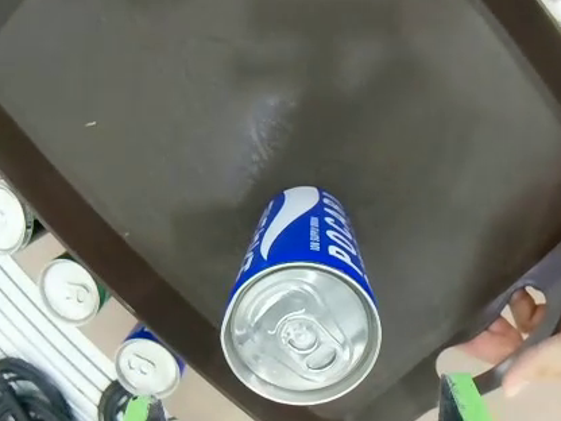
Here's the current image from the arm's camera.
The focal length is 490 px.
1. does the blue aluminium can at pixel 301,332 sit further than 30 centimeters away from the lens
No.
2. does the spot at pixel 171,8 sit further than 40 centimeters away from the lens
No.
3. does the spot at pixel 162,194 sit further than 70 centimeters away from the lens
No.
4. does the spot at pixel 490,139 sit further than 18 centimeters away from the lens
Yes.
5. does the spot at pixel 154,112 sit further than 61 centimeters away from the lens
No.
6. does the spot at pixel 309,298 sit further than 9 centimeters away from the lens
Yes.
